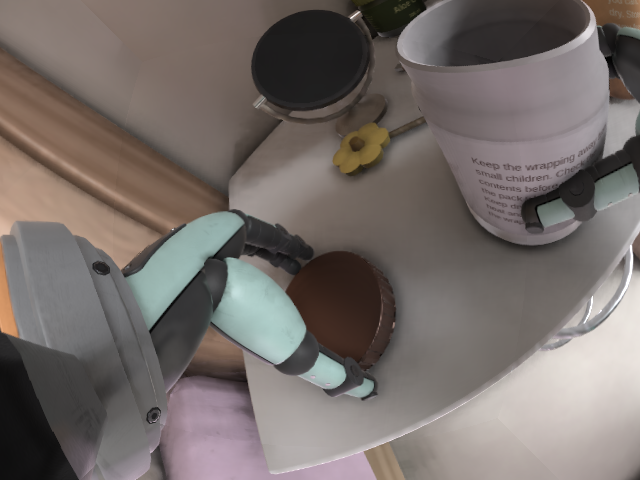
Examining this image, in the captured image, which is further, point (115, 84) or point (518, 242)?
point (115, 84)

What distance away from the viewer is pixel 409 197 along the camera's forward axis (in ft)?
0.55

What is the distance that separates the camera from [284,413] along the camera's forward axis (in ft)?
0.50

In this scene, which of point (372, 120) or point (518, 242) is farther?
point (372, 120)

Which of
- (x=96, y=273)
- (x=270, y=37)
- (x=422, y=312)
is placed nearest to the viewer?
(x=96, y=273)

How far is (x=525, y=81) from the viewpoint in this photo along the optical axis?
0.133 feet

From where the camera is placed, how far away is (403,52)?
2.77 inches

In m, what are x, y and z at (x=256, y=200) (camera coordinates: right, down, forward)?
(-0.079, -0.049, 0.318)

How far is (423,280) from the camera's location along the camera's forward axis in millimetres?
135

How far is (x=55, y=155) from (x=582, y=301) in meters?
0.45

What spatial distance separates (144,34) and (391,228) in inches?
16.94

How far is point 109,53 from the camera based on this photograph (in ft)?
0.77

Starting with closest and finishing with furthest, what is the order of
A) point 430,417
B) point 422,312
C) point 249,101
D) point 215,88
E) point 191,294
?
point 191,294, point 430,417, point 422,312, point 215,88, point 249,101

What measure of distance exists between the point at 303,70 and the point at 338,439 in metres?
0.27

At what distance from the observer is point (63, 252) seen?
30mm

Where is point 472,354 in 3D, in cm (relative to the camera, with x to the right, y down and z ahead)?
(7.1, 5.3, 10.0)

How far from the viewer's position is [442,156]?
0.16 m

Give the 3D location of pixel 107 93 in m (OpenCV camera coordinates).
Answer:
(-0.335, -0.231, 0.273)

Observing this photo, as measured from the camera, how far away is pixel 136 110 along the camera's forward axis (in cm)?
31.2

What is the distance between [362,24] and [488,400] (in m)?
0.62

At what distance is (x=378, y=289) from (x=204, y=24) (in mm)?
416

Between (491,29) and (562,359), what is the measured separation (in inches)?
21.75
